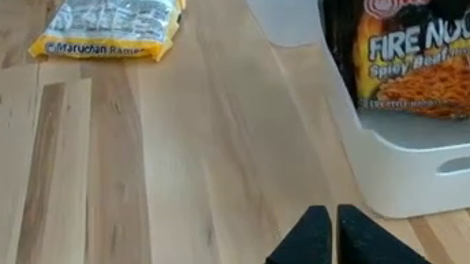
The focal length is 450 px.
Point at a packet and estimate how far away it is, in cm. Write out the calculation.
Location: (116, 17)
Endpoints: (55, 17), (179, 21)
Span in pixels = √((179 − 55)² + (21 − 17)²) = 124 px
True span ≈ 12.6 cm
Distance from the camera = focal length × true span / span in pixels = 450 × 12.6 / 124 = 45.7 cm
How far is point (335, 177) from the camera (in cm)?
34.4
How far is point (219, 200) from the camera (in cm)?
32.9
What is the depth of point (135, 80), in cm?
42.7
